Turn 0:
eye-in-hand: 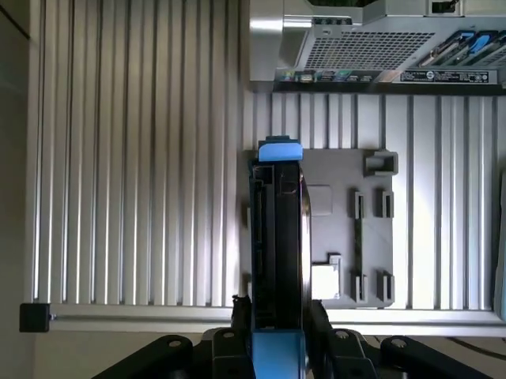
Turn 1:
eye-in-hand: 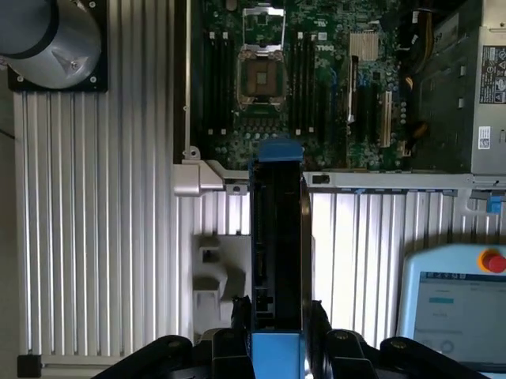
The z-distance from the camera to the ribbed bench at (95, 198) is 20.6 in.
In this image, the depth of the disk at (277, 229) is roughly 5.1 in.
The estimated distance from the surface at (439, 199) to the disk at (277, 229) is 19.3 in.
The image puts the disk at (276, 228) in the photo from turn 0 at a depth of 4.9 in.
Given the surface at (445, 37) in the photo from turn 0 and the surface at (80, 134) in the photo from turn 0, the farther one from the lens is the surface at (80, 134) in the photo from turn 0.
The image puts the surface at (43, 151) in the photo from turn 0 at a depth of 16.9 in.
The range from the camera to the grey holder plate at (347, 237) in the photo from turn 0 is 16.5 in.
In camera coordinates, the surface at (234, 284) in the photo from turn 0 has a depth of 16.8 in.
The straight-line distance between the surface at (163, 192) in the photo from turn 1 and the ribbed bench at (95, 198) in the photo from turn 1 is 4.6 in.
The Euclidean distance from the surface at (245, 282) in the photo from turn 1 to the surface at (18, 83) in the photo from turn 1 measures 19.5 in.
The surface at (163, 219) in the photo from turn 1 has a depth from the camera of 20.5 in.
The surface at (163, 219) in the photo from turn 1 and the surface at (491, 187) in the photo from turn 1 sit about 18.0 in from each other.
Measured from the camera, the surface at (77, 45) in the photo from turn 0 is 17.0 in away.
